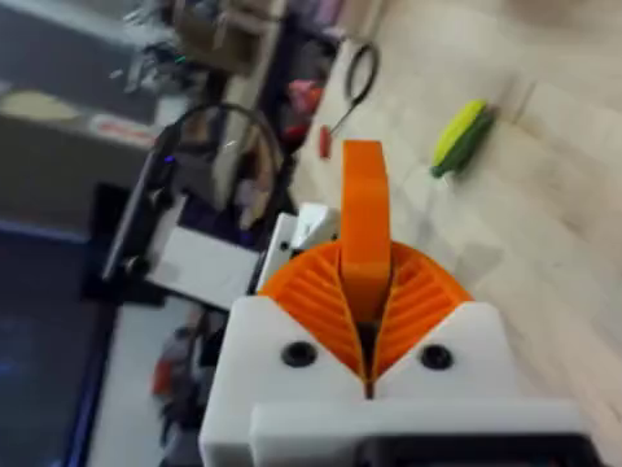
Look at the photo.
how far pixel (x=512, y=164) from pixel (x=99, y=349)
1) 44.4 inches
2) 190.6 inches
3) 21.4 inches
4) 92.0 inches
4
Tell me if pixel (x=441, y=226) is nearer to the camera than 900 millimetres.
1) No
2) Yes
2
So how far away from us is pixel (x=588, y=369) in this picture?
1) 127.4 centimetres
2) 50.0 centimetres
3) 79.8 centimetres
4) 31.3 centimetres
4
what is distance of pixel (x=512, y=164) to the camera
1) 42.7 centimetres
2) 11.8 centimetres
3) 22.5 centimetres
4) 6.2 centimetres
1
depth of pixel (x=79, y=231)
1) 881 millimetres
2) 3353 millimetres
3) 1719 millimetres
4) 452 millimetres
2
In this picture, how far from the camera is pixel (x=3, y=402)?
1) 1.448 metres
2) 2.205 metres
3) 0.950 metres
2
